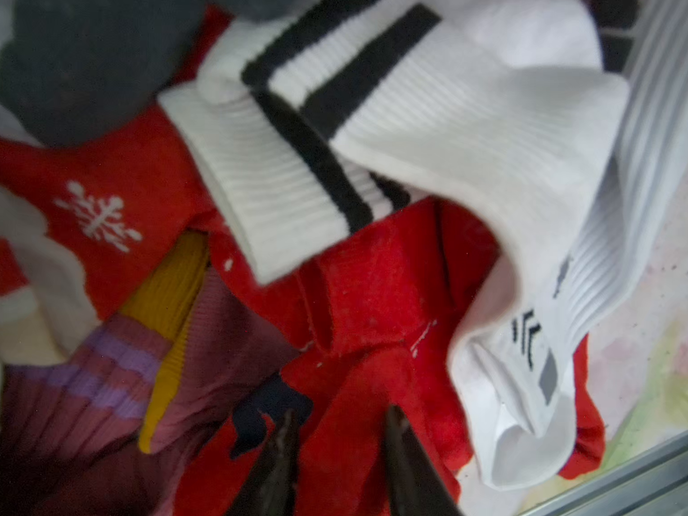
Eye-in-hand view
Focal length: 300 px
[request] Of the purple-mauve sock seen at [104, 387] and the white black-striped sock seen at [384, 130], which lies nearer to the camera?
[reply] white black-striped sock
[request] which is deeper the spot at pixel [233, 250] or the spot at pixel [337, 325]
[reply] spot at pixel [233, 250]
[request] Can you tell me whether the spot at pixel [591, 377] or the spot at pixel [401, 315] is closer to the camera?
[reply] spot at pixel [401, 315]
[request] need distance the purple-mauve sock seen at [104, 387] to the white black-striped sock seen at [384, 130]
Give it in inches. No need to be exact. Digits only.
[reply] 6
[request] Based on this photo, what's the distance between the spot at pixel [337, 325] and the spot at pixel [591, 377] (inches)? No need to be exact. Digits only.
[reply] 8
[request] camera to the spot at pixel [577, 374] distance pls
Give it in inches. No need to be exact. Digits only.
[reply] 7
